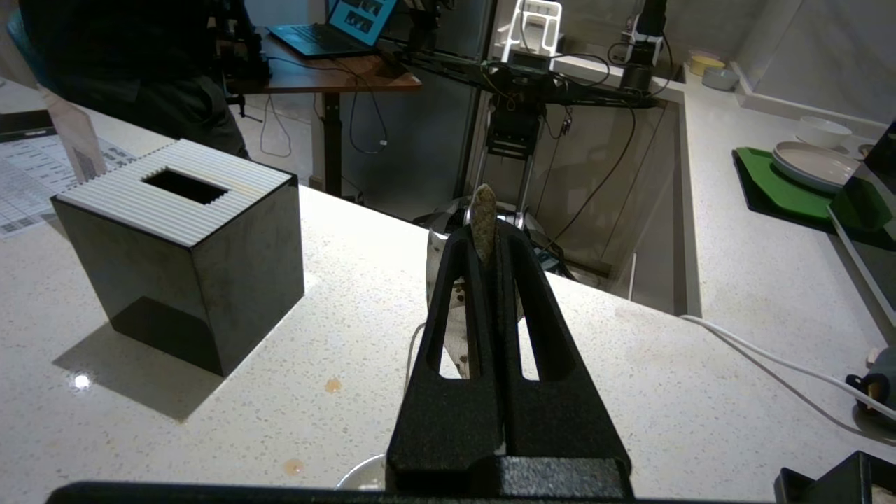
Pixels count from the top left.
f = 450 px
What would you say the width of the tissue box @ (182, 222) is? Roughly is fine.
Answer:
about 0.20m
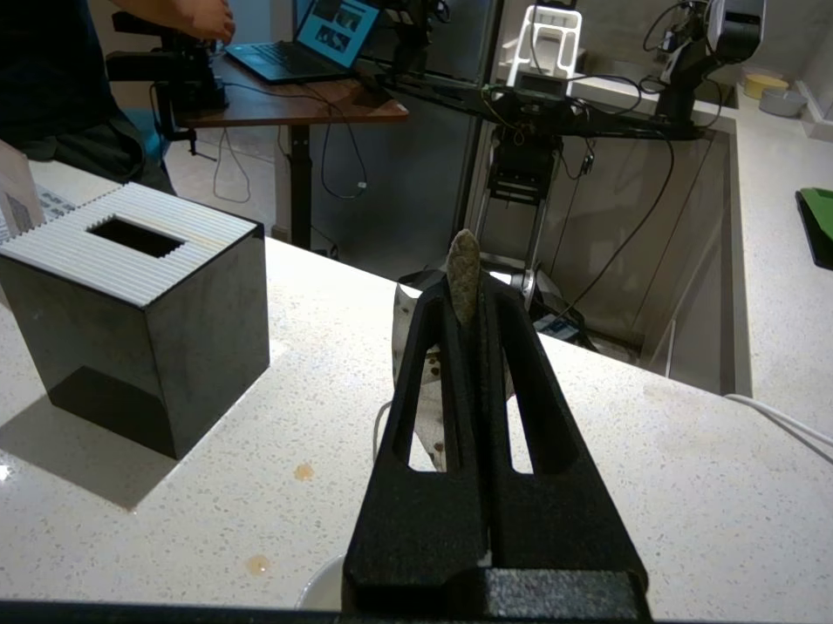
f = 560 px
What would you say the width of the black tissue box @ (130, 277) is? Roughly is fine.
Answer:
about 0.19m
